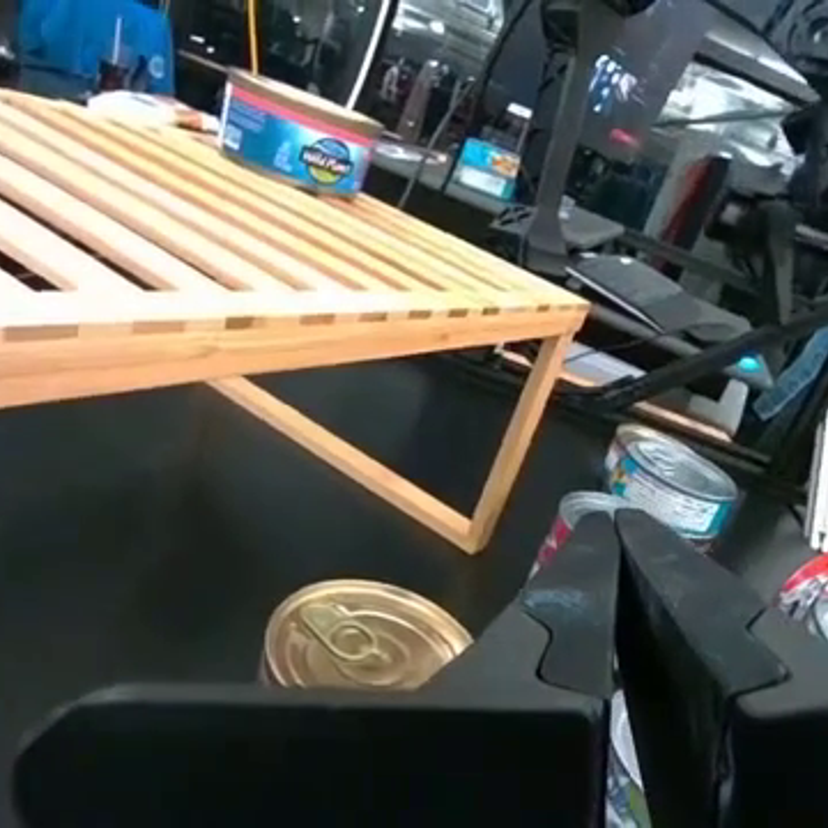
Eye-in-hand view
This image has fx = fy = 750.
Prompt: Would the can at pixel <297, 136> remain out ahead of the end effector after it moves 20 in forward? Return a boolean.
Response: False

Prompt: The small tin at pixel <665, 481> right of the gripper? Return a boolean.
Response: True

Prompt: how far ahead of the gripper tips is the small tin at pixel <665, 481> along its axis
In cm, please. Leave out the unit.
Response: 34.5

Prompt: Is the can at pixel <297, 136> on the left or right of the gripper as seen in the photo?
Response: left

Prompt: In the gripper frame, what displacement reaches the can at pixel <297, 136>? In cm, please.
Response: 11.2 left, 6.1 up, 25.5 forward

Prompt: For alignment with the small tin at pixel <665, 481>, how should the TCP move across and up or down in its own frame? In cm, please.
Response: 7.9 right, 14.8 down

